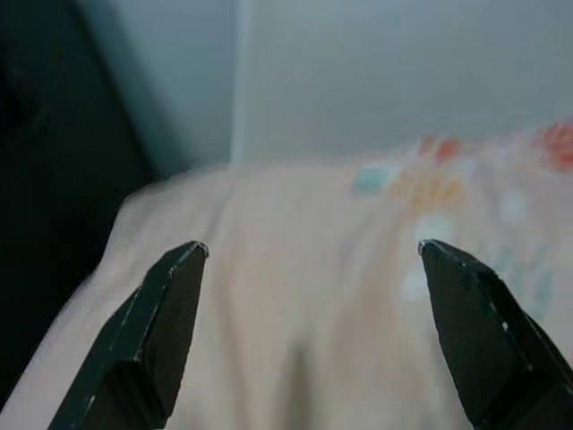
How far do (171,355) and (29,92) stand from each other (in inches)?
14.07

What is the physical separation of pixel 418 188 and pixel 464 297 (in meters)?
0.227

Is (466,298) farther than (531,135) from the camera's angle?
No

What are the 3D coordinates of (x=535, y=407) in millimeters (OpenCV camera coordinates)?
(45, 36, 67)

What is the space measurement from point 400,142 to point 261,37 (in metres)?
0.180

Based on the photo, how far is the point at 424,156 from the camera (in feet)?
1.149

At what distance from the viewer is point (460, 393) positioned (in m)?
0.090

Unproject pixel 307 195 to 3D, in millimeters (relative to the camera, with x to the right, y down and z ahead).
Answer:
(16, -17, 336)

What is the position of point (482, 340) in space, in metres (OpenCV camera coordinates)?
(0.042, 0.027, 0.078)

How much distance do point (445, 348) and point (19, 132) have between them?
36.0 centimetres

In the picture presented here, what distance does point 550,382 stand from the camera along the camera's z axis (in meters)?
0.065

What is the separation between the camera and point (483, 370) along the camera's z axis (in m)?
0.078

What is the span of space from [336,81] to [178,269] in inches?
13.31

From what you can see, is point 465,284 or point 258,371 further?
point 258,371

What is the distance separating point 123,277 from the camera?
0.938 feet

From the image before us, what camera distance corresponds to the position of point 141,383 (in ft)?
0.231

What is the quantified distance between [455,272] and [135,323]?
75 mm

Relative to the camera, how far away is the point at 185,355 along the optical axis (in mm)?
94

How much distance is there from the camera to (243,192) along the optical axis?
14.27 inches

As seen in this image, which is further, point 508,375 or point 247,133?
point 247,133

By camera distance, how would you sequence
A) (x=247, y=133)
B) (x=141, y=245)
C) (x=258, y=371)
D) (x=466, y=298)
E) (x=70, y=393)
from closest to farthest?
(x=70, y=393), (x=466, y=298), (x=258, y=371), (x=141, y=245), (x=247, y=133)

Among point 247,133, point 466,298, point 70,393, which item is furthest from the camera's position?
point 247,133

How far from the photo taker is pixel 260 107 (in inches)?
15.64
